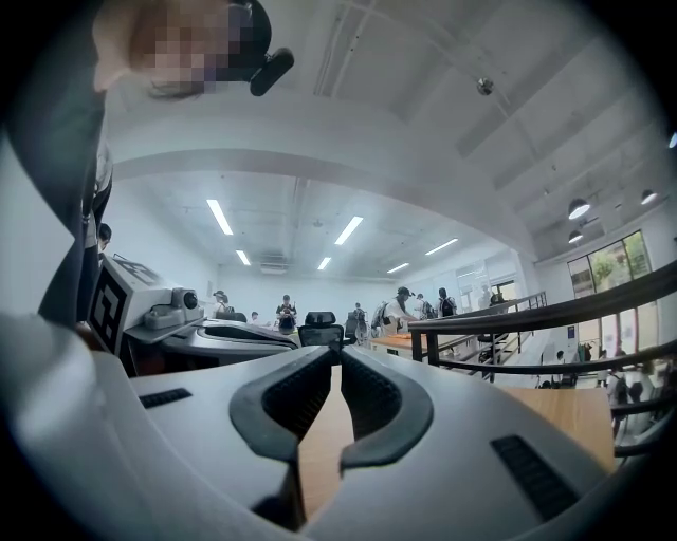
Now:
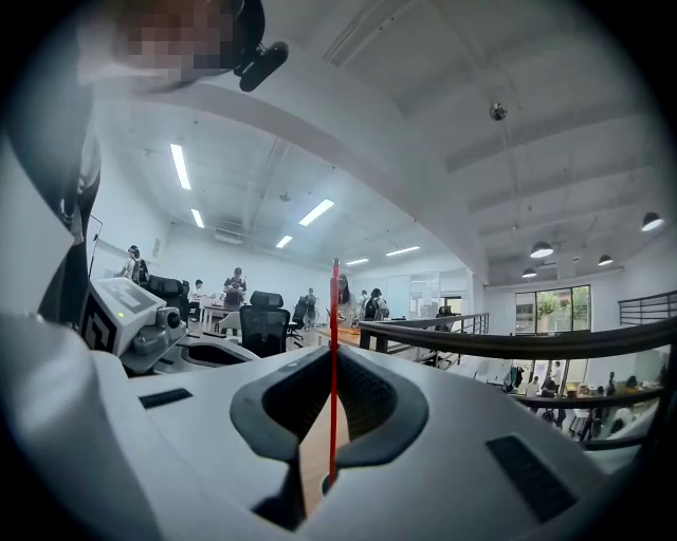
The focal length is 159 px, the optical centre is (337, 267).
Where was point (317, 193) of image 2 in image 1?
[345, 213]
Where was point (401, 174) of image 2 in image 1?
[417, 178]
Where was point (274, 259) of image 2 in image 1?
[318, 281]
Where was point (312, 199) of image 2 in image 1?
[342, 219]
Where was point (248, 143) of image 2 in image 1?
[273, 184]
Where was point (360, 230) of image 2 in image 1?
[394, 237]
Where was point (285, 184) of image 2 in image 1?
[314, 211]
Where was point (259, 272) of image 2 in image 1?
[307, 295]
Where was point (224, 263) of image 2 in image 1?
[273, 293]
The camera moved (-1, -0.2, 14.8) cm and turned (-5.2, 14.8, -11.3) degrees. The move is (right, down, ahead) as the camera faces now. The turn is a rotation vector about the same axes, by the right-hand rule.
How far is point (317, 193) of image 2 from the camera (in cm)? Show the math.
Same point in image 1: (345, 213)
Lens distortion: small
Without the rotation = (345, 213) rotated by (5.2, -14.8, 11.3) degrees = (316, 194)
Shift in x = 316 - 317 = -1 px, too small to triangulate
Depth by eye: about 354.8 cm
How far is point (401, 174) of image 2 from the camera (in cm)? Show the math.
Same point in image 1: (417, 178)
Lens distortion: too large to triangulate
Depth by eye: about 138.1 cm
